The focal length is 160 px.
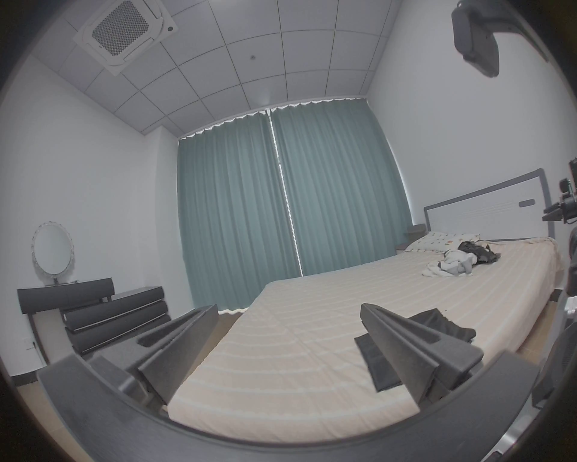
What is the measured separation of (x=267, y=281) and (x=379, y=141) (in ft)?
8.389

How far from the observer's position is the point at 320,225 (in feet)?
6.286

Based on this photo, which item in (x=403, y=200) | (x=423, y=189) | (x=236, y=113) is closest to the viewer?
(x=423, y=189)

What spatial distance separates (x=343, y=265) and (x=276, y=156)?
170.0cm

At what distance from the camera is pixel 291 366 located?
1.186 ft

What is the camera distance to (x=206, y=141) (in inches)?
83.70

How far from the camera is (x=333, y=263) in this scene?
1.874m

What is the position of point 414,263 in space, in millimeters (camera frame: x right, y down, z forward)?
(1017, 264, 1017)

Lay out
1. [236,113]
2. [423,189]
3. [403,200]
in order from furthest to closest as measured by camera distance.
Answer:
1. [236,113]
2. [403,200]
3. [423,189]

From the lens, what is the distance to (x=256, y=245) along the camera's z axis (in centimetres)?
195.0

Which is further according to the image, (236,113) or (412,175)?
(236,113)

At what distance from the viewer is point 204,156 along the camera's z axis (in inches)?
82.41

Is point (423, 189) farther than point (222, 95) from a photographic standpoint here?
No

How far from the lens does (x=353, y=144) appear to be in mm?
1952

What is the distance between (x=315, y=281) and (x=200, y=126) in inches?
115.21

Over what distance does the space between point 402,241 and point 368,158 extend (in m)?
1.258

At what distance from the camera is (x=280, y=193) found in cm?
197.3

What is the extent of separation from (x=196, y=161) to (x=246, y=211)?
3.980 ft

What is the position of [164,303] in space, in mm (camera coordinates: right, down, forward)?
(-1426, 840, 1416)

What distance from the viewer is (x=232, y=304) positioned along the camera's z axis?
194.7 cm

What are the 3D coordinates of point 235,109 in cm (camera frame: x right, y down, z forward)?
(-82.0, -190.1, 199.8)

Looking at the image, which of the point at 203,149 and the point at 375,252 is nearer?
the point at 375,252

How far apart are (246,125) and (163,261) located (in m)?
2.286
